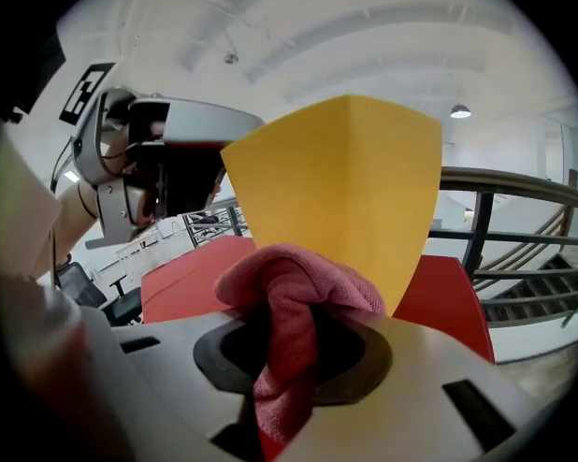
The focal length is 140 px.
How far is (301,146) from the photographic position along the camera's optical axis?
0.248 feet

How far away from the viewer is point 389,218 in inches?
3.09

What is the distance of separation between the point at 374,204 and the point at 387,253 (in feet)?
0.131

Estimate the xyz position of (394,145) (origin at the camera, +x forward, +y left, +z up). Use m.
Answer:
(0.060, -0.058, 0.048)

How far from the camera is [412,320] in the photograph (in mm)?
172

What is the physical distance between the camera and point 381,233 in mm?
85

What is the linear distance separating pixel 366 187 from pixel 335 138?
0.034 metres

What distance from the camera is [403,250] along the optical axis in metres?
0.084

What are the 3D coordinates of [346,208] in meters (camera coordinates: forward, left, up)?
(0.084, -0.036, 0.014)

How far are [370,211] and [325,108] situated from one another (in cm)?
6.8

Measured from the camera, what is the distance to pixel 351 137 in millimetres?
68

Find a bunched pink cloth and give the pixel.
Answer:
[296,281]

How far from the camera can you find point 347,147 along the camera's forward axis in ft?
0.230

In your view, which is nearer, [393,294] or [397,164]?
[397,164]

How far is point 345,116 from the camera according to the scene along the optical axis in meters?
0.063

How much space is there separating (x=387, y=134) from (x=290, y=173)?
62 mm

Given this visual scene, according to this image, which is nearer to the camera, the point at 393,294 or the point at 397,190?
the point at 397,190
